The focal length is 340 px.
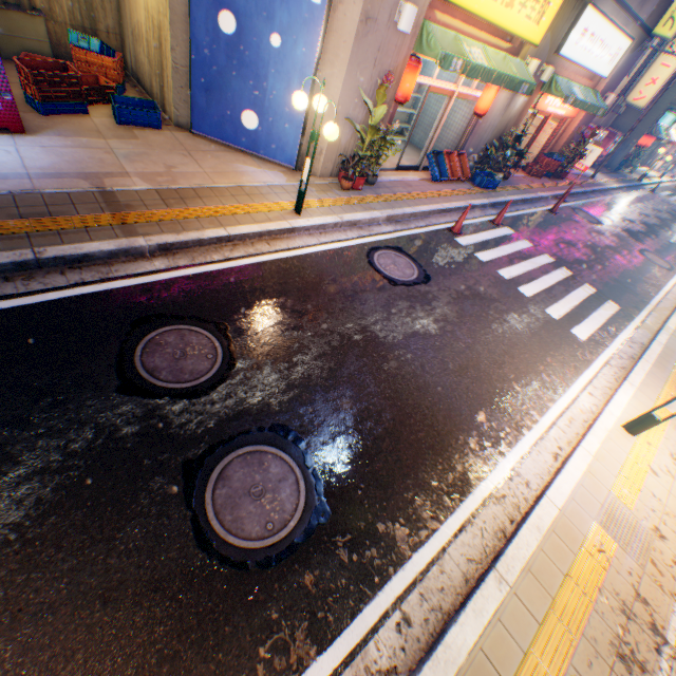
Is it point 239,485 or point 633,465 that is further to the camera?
point 633,465

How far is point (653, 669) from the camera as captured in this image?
11.3ft

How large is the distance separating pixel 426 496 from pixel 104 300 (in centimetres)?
502

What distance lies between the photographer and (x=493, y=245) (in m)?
9.95

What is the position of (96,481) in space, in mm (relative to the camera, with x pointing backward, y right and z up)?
(-3283, -2344, -1390)

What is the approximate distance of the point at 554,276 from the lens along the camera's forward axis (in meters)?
9.76

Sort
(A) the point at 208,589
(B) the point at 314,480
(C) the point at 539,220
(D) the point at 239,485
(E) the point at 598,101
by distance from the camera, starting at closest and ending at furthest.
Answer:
(A) the point at 208,589 < (D) the point at 239,485 < (B) the point at 314,480 < (C) the point at 539,220 < (E) the point at 598,101

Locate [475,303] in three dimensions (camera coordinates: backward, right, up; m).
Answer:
(-7.51, 3.06, 0.76)

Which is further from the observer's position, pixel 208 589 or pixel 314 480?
pixel 314 480

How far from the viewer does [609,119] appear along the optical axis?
74.0 feet

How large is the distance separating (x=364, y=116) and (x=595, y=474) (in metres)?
8.83

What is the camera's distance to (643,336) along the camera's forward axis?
884 cm

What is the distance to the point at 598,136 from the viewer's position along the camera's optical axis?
2095 centimetres

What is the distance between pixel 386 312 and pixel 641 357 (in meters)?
6.18

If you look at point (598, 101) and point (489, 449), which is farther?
point (598, 101)

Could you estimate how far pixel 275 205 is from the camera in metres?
7.32

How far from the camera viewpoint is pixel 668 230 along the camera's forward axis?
18219mm

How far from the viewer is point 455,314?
23.0ft

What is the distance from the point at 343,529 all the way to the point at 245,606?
114cm

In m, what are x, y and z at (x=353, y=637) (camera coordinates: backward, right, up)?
(-3.07, 0.14, -2.72)

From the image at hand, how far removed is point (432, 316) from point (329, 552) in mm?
4622

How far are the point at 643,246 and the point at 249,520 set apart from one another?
1903 centimetres

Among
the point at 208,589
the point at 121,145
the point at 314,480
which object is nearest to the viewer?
the point at 208,589
